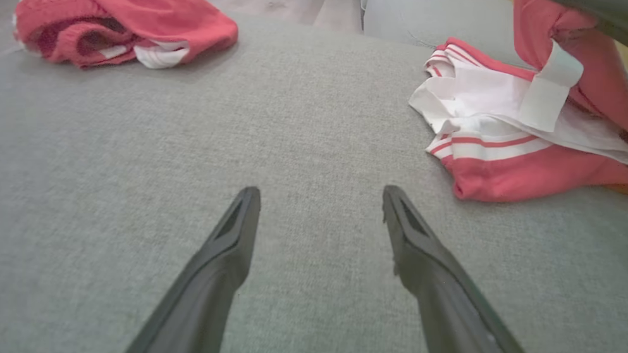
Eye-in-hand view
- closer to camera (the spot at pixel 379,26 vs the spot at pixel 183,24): spot at pixel 183,24
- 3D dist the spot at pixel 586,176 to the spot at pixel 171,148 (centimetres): 27.3
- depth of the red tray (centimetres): Red tray not visible
